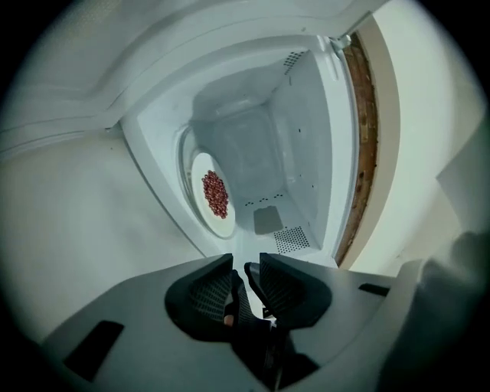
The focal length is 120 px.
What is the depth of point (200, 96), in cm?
14.1
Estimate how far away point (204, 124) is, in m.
0.249
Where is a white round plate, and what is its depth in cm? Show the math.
Pixel: (222, 227)
Endpoints: (202, 152), (222, 236)
Size in pixels = √((222 − 202)² + (236 − 152)²) = 86 px
Physical size ≈ 14.8 cm
Distance from the camera = focal length × physical size / size in pixels = 120 × 14.8 / 86 = 20.7 cm
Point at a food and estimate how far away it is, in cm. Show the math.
Pixel: (215, 192)
Endpoints: (208, 172), (224, 217)
Size in pixels = √((224 − 208)² + (217 − 172)²) = 48 px
Physical size ≈ 8.6 cm
Distance from the camera = focal length × physical size / size in pixels = 120 × 8.6 / 48 = 21.5 cm
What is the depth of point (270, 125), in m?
0.290
